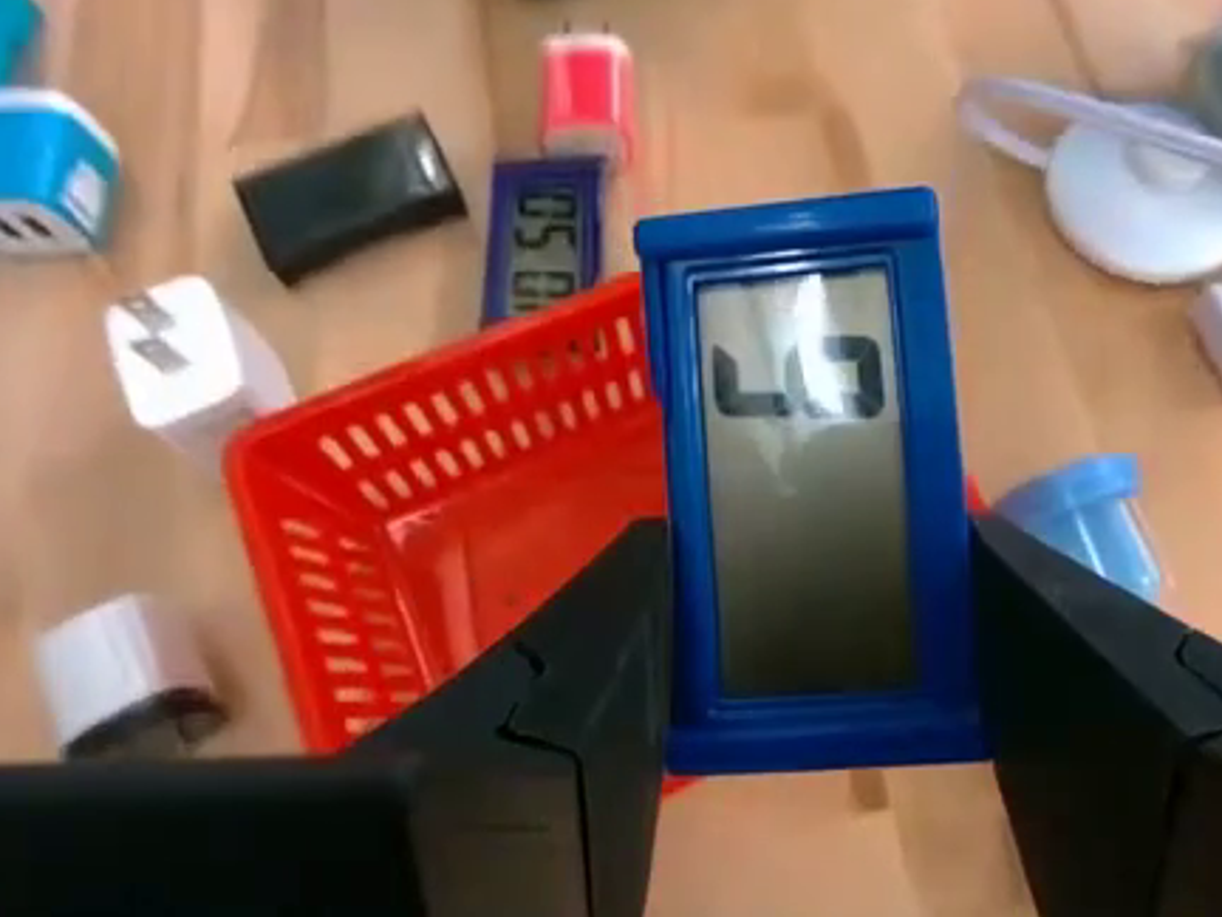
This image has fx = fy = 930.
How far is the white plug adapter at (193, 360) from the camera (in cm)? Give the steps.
True size ≈ 3.4 cm
Edge pixels: (134, 416), (240, 318)
Apparent size = √((240 − 134)² + (416 − 318)²) = 144 px
Distance from the camera = focal length × true size / apparent size = 930 × 3.4 / 144 = 22.0 cm
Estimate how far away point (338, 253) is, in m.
0.28
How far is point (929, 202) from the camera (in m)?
0.10
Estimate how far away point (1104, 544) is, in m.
0.23
